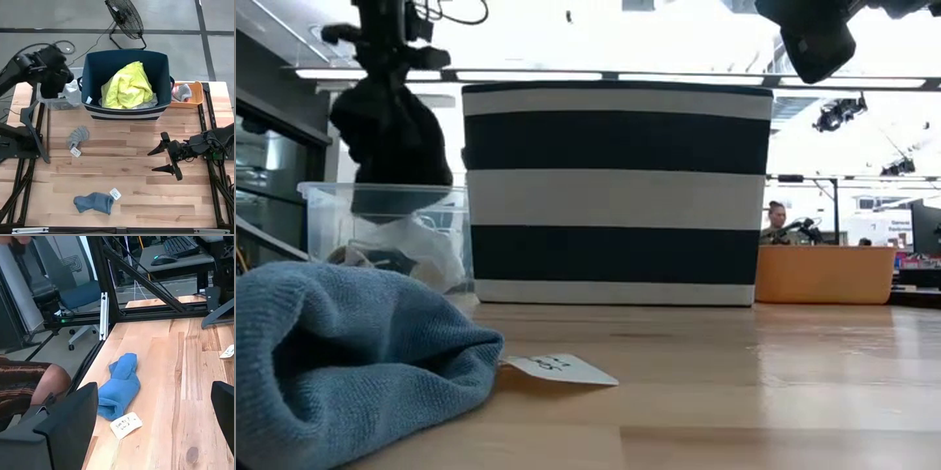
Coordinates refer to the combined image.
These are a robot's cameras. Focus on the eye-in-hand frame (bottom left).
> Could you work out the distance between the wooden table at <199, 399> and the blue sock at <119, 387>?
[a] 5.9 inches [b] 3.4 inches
[a] 5.9 inches
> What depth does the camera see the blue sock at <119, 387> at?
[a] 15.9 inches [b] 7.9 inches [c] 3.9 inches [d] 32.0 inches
[a] 15.9 inches
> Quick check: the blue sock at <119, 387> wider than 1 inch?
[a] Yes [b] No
[a] Yes
